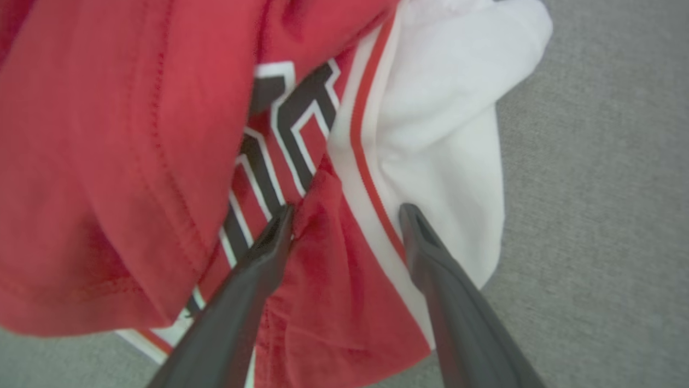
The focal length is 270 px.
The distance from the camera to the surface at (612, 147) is 10.3 centimetres.
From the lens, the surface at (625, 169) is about 10.1 centimetres away.
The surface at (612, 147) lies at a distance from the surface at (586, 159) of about 1.4 centimetres.
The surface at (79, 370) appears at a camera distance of 9.5 centimetres.
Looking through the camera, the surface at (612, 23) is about 11.7 centimetres away.
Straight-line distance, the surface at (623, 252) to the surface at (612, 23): 10.6 centimetres.
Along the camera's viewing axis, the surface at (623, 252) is 9.4 centimetres out.
